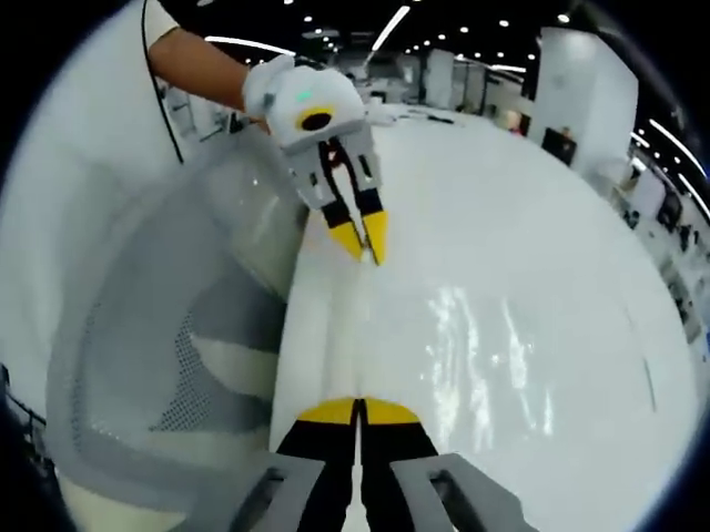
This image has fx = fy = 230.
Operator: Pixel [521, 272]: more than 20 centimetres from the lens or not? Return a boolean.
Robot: True
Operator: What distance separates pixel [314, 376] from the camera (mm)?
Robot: 194 millimetres.
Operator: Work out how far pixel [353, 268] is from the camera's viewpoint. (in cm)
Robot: 27.4 centimetres.
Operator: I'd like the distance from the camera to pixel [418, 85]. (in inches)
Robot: 125.1 inches.
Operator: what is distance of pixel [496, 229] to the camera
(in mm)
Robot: 326 millimetres.
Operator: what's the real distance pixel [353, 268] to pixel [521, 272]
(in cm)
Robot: 23.4 centimetres.
